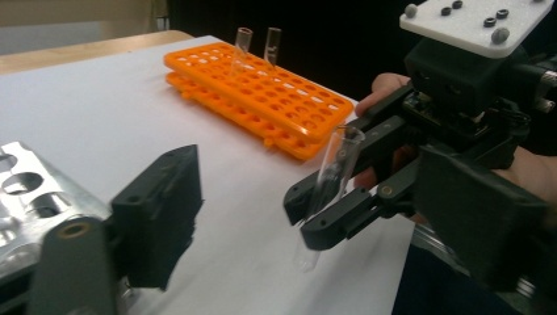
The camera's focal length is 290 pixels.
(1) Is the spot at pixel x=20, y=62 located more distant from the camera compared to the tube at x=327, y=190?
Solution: Yep
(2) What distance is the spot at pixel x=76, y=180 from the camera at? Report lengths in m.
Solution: 0.254
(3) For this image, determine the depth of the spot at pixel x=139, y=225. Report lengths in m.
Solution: 0.070
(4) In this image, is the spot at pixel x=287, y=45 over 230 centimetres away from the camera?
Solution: Nope
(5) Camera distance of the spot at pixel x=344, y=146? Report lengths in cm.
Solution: 13.3
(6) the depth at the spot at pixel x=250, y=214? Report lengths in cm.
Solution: 26.7
